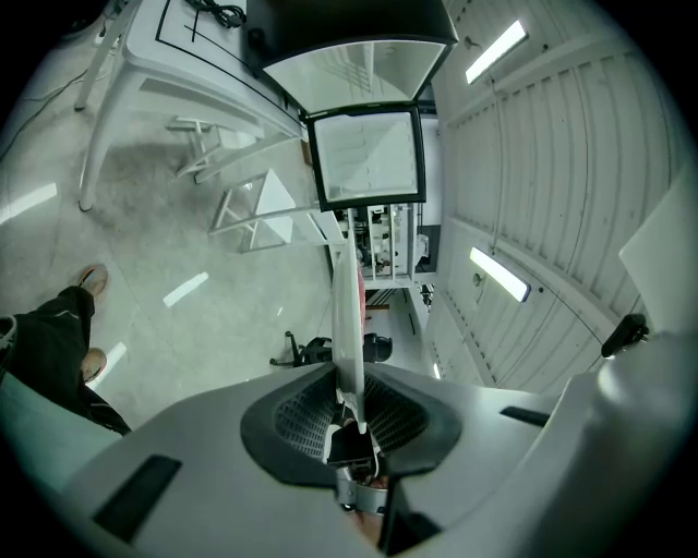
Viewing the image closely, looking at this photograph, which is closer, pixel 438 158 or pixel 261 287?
pixel 261 287

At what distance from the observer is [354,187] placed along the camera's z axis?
64.4cm

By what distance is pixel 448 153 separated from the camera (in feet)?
8.463

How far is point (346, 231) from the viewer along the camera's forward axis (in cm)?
326.4

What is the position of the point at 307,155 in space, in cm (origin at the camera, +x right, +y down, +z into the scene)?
(-75.2, -223.5, 250.0)

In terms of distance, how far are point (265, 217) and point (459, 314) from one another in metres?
3.886

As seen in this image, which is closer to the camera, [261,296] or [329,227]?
[329,227]

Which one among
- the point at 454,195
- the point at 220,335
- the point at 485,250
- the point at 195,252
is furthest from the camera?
the point at 454,195

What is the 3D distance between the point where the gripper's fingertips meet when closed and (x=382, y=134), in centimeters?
77.4

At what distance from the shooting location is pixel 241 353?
1.093 metres

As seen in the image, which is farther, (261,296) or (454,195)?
(454,195)

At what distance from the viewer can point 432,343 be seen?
3985mm

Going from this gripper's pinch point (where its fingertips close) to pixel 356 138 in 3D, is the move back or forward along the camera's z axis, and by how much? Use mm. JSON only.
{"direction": "forward", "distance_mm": 440}

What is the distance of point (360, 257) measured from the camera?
385.9 centimetres

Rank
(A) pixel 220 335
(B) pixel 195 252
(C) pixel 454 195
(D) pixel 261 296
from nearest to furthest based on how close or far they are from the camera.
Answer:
(B) pixel 195 252 → (A) pixel 220 335 → (D) pixel 261 296 → (C) pixel 454 195

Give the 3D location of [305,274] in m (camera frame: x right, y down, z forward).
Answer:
(-0.645, -0.091, 2.422)

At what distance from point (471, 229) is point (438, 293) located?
193.7cm

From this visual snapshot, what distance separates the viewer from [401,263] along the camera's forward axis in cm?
385.4

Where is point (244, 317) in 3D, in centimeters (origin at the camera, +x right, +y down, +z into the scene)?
(-83.9, 30.3, 119.0)

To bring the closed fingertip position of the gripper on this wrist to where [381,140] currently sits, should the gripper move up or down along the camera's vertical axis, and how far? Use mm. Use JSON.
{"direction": "up", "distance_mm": 617}

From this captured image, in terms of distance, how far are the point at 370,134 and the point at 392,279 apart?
345.2 cm

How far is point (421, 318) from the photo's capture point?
13.820 ft

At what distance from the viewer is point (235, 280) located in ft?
3.683

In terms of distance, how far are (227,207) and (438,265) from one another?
4113 millimetres

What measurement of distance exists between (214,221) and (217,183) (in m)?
0.303

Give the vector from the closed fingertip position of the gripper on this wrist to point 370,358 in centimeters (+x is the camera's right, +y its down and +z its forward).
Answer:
(17.3, 61.5, 122.6)

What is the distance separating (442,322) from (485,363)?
65.55 inches
